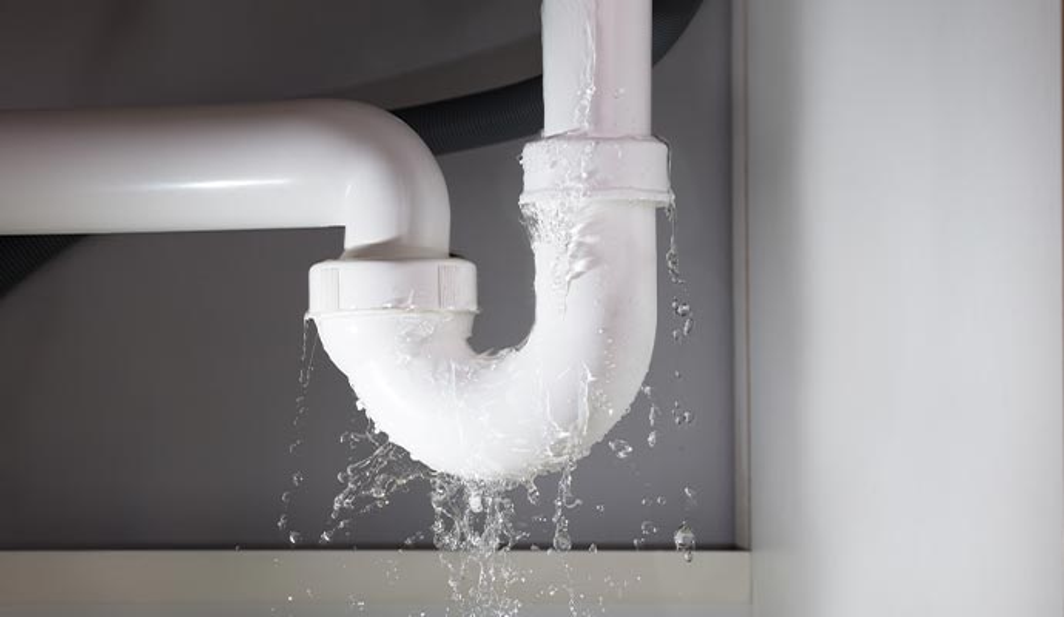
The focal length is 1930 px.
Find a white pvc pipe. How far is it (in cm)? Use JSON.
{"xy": [525, 378], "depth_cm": 69.5}
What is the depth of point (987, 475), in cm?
60.9
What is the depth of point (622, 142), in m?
0.679
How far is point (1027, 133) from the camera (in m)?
0.585
